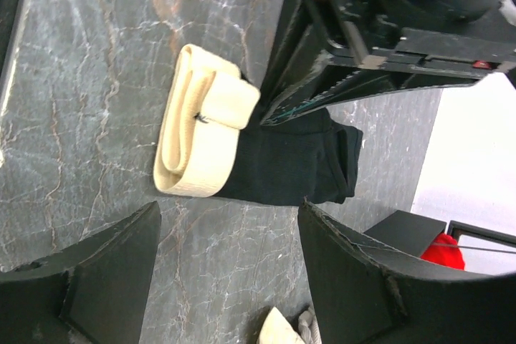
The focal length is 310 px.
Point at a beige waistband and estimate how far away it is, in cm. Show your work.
Position in the image: (213, 99)
Edges: (189, 195), (222, 59)
Size in the image = √((222 - 189)² + (195 - 59)²) = 140 px
Real size ≈ 7.3 cm
Depth = focal length × real size / size in the image = 310 × 7.3 / 140 = 16.2 cm
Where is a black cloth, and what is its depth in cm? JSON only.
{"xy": [295, 165], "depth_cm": 24.6}
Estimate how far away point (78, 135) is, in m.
0.134
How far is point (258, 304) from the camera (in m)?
0.272
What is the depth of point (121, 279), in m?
0.095
